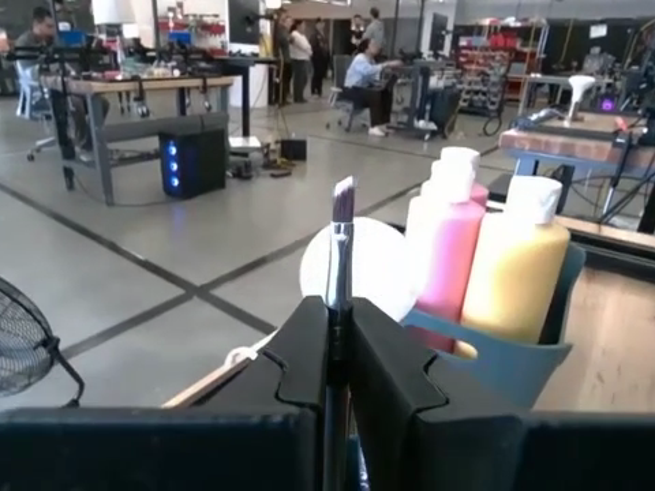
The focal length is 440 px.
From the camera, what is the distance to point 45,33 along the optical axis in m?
3.77

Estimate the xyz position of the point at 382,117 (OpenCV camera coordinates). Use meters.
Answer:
(0.655, -1.542, 5.406)

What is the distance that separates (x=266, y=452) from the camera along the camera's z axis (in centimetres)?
3.5

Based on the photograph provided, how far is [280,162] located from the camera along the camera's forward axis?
4.23m

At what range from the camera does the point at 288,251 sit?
2.62 m

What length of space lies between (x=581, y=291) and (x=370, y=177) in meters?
3.71

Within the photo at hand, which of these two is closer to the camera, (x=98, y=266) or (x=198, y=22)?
(x=98, y=266)

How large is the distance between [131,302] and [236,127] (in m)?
2.95

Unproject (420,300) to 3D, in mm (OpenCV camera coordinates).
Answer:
(64, 38, 311)

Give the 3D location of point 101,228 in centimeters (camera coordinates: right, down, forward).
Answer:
(-146.0, -11.1, 275.0)

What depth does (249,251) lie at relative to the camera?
101.72 inches

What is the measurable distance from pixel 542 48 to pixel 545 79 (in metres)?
0.34

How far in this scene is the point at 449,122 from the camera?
5349 mm

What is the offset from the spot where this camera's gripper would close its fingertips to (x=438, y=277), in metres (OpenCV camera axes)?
(0.071, 0.002, 0.191)

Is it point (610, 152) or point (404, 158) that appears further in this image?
point (404, 158)

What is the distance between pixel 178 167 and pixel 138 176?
809 mm

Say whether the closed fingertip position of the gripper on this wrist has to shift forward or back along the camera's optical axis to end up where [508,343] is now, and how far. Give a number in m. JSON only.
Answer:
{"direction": "forward", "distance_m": 0.155}

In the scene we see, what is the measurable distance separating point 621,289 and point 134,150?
3807mm

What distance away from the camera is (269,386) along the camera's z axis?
6.4 centimetres

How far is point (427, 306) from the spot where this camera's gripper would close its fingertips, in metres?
0.21

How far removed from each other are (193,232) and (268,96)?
2864mm

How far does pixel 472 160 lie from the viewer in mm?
327

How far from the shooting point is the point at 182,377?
156.2 centimetres

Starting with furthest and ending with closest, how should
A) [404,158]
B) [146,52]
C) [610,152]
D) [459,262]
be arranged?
[404,158] → [146,52] → [610,152] → [459,262]

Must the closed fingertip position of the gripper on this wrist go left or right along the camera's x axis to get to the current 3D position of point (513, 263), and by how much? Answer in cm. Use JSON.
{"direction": "right", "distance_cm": 10.7}

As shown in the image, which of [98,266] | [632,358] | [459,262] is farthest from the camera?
[98,266]

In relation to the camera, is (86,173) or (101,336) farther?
(86,173)
